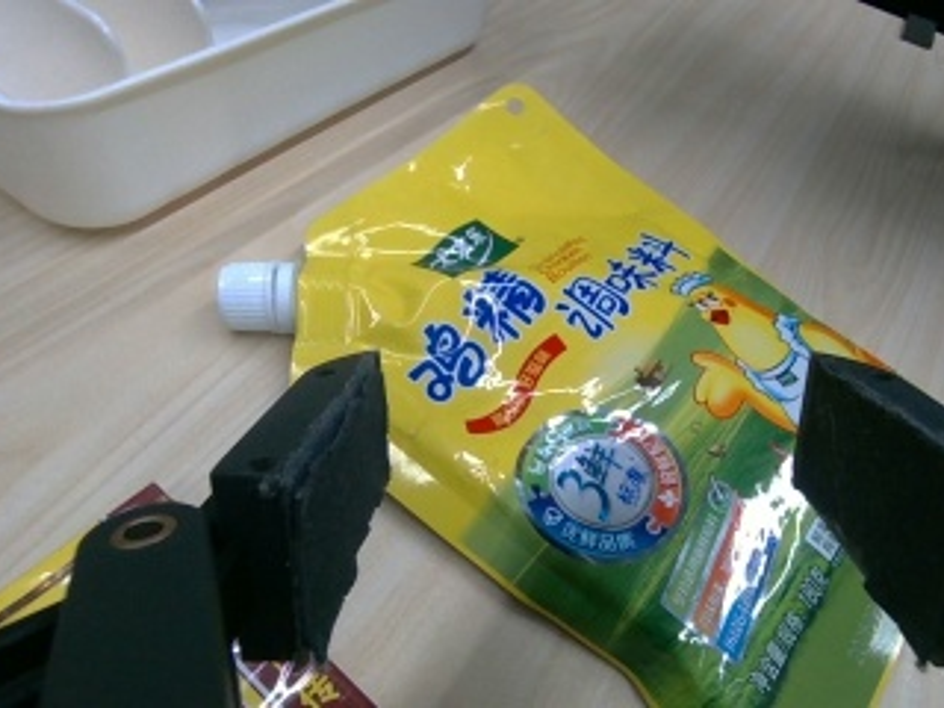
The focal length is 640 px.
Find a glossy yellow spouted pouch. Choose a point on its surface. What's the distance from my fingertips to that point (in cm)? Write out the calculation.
Where the fingertips would meet: at (591, 397), depth ≈ 11.4 cm
Glossy yellow spouted pouch: at (594, 352), depth ≈ 18.4 cm
Forward = object depth − fingertip depth = 18.4 − 11.4 = 7.0 cm
Right of the fingertips ≈ 0.7 cm
Down from the fingertips ≈ -0.8 cm
Straight-line distance = √(forward² + right² + down²) = √(7.0² + 0.7² + (-0.8)²) = 7.1 cm
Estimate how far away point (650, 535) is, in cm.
15.2
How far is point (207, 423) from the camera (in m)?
0.171
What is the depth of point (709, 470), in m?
0.163
